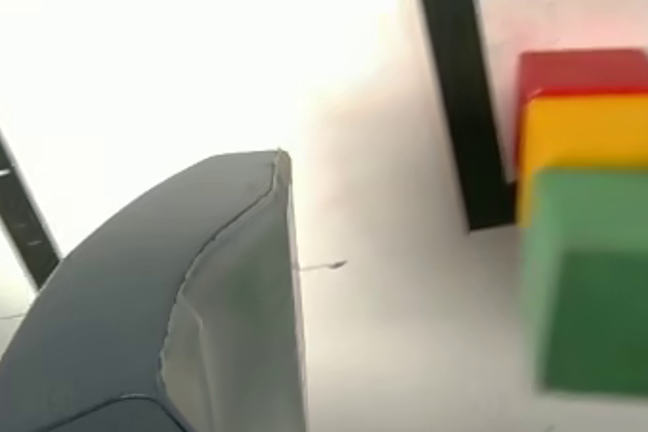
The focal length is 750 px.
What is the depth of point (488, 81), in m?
0.26
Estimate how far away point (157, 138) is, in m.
0.29
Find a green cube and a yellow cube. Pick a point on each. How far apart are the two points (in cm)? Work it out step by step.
Green cube: pixel (641, 266), depth ≈ 15.6 cm
Yellow cube: pixel (627, 130), depth ≈ 19.5 cm
Offset in the image plane ≈ 3.7 cm
Depth offset = 19.5 - 15.6 = 3.9 cm
Total distance = √(offset in the image plane² + depth offset²) = √(3.7² + 3.9²) = 5.4 cm
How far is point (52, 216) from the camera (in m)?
0.32
